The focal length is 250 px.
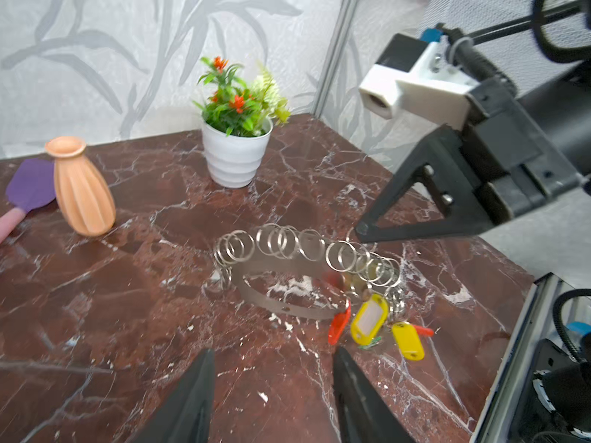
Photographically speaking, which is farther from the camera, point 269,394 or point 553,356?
point 553,356

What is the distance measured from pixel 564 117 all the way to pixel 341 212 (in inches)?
15.73

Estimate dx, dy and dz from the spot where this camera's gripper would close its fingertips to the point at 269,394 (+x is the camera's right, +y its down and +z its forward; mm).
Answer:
(-21, 132, 187)

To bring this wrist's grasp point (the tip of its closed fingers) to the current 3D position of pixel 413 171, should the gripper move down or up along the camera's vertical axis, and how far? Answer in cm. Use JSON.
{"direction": "up", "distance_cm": 8.3}

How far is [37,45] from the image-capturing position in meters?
0.357

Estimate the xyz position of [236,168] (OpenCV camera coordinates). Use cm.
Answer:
(-10.9, -9.1, 44.6)

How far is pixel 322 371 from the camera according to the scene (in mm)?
314

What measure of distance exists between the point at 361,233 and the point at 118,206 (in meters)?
0.392

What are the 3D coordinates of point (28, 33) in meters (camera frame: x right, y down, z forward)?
(-0.409, -0.271, 0.344)

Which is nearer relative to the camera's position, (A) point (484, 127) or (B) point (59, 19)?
(A) point (484, 127)

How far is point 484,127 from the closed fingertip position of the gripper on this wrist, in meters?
0.150

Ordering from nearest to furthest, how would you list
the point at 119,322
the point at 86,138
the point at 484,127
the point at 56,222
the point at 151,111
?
the point at 484,127
the point at 119,322
the point at 56,222
the point at 86,138
the point at 151,111

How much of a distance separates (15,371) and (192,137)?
481mm

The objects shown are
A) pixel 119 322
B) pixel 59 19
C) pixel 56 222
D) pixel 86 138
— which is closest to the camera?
pixel 119 322

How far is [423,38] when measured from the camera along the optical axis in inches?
7.67

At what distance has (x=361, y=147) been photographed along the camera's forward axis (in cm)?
82.1

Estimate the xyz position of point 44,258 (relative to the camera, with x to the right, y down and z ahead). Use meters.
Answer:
(-0.332, 0.045, 0.299)

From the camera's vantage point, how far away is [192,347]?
286 millimetres

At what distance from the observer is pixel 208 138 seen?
415 millimetres

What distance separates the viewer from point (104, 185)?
316mm

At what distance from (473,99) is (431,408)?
34.0cm

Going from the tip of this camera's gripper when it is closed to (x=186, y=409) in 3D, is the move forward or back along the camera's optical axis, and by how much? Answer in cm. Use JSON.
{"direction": "back", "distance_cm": 2.9}

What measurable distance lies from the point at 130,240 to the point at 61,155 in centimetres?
13.7

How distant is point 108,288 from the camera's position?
0.299 metres

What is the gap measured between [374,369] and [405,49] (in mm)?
333

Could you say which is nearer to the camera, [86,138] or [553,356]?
[553,356]

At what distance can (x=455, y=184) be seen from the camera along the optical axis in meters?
0.164
